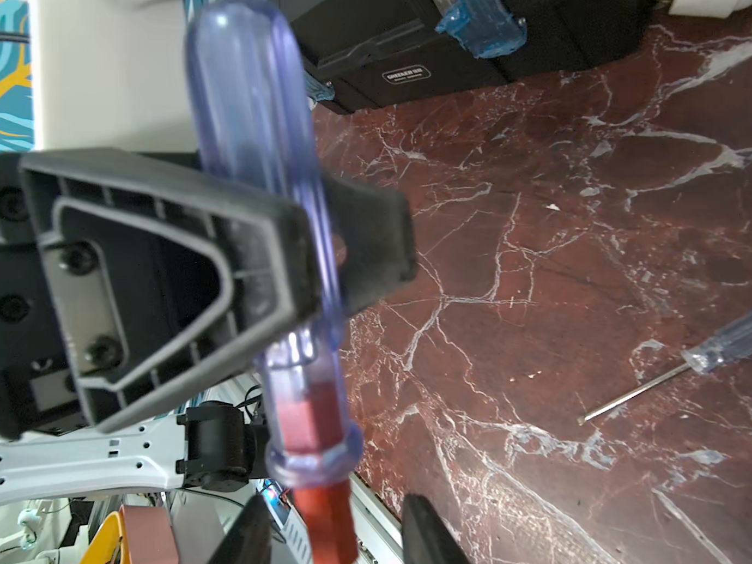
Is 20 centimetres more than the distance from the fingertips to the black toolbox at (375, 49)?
No

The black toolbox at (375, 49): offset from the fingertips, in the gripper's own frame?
3.9 centimetres right; 13.5 centimetres up; 36.0 centimetres forward

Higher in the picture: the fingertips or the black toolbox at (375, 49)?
The black toolbox at (375, 49)

